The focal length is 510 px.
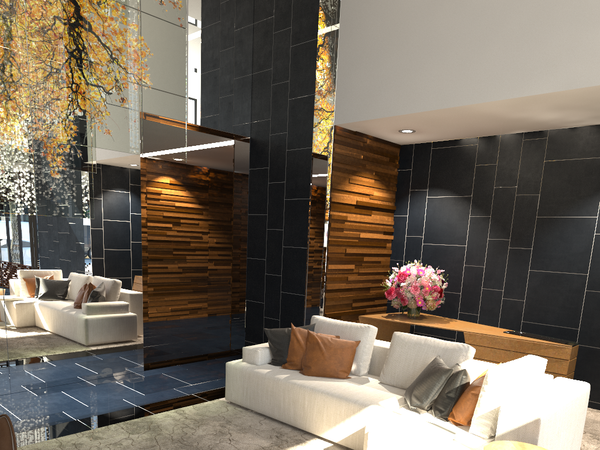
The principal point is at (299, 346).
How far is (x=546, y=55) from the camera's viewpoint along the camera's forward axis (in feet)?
13.0

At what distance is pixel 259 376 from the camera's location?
4.45 meters

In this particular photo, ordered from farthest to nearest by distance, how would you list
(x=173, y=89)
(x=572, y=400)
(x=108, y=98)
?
(x=173, y=89) → (x=108, y=98) → (x=572, y=400)

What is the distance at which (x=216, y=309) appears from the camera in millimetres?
10125

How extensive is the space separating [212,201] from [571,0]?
6887mm

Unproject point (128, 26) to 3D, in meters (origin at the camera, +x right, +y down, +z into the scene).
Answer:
(-1.40, -2.62, 4.13)

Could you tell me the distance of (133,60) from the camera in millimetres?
4204

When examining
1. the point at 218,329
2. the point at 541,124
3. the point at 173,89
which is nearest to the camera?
the point at 173,89

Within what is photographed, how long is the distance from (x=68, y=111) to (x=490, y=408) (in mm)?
3775

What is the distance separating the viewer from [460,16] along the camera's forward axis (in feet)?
14.4

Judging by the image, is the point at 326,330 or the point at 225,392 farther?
the point at 225,392

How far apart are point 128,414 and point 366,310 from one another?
329 centimetres

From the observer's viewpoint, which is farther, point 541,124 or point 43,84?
point 541,124

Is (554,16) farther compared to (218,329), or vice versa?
(218,329)

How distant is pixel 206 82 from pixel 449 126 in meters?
2.77

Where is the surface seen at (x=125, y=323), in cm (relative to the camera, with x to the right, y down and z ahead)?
(-192, -26, 557)

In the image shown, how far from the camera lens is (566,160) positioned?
16.8 feet

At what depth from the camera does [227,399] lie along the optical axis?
4.81m

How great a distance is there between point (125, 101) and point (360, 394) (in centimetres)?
310

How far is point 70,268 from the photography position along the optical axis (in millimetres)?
5033

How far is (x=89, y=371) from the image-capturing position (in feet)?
17.6

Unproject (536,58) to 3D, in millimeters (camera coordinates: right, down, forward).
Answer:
(1885, -2292, 4029)

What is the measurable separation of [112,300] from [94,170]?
1312 millimetres
